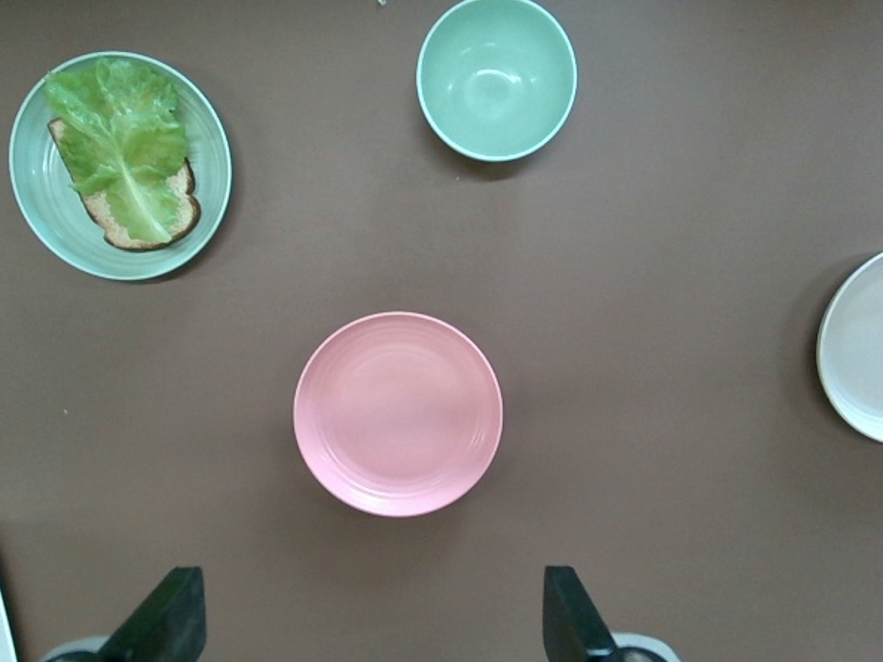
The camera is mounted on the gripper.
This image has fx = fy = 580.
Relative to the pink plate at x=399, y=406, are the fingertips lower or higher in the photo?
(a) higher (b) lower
b
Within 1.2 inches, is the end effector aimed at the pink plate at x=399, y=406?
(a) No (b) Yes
b
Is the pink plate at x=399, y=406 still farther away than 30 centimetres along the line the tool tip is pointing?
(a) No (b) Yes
b
